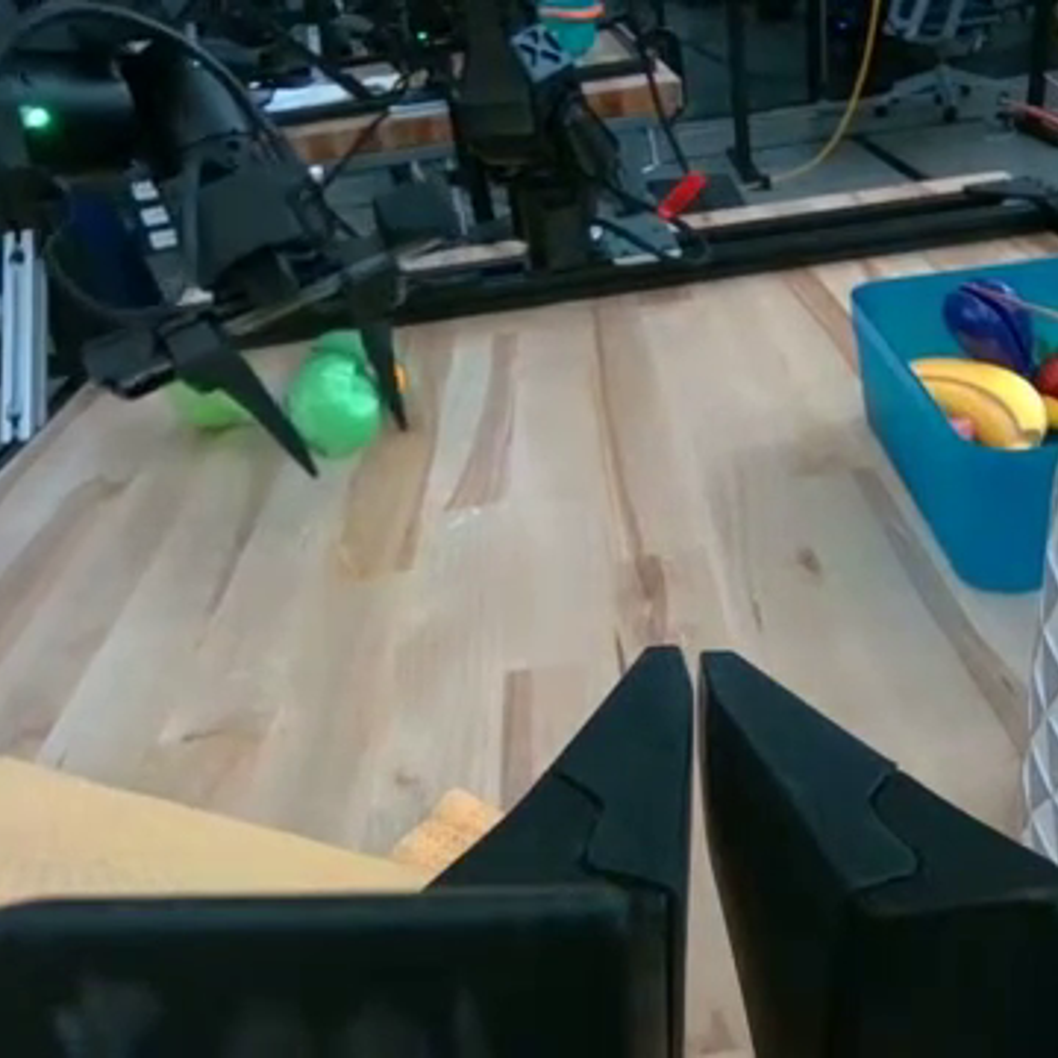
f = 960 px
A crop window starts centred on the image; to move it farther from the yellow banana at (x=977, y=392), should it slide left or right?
left

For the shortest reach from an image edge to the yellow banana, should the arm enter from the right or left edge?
right

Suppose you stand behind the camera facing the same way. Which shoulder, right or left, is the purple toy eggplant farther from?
left

